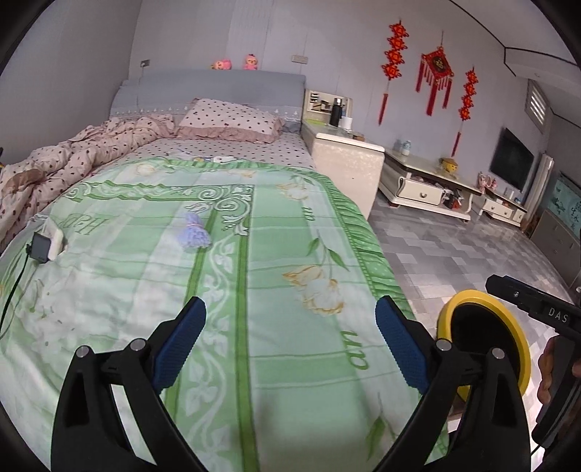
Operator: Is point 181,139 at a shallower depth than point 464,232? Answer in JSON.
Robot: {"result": true}
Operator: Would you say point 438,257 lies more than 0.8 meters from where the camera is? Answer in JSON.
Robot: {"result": true}
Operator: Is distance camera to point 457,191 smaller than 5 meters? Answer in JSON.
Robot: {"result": true}
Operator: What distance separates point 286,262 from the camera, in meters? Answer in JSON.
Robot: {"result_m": 0.40}
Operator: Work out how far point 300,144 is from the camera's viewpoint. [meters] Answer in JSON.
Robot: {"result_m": 1.41}
